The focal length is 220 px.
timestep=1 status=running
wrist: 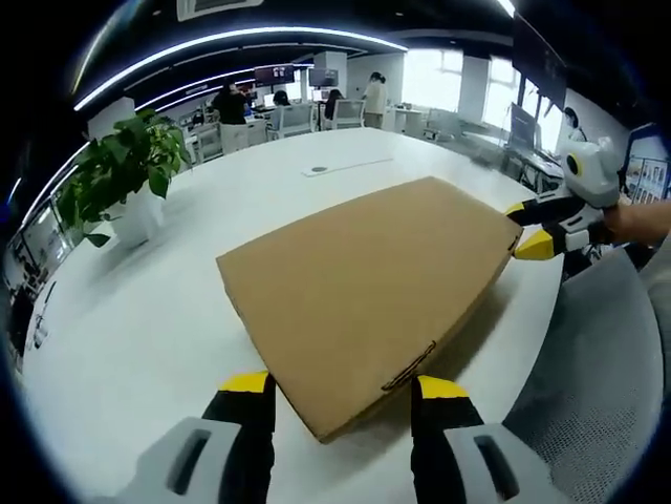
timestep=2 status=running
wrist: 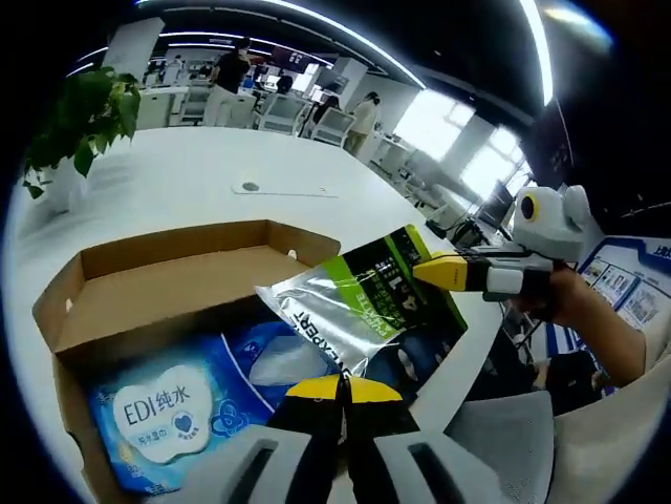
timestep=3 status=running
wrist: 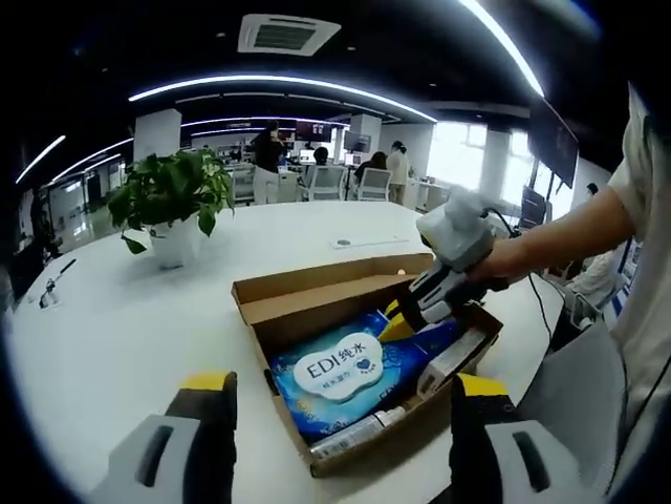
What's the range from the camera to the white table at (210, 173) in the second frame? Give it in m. 0.417 m
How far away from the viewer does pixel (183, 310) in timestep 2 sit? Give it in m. 0.132 m
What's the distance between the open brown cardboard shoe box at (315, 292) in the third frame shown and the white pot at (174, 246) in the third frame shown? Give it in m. 0.381 m
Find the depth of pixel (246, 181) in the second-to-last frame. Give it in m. 0.457 m
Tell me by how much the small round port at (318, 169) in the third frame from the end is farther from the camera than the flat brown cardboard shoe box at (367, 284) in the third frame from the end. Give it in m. 0.411 m
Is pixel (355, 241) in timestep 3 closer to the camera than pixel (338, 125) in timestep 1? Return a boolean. true
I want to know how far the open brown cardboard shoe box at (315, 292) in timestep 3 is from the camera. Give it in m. 0.375 m
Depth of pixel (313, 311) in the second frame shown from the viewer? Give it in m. 0.139 m
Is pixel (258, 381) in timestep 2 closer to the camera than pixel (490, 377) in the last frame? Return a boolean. true
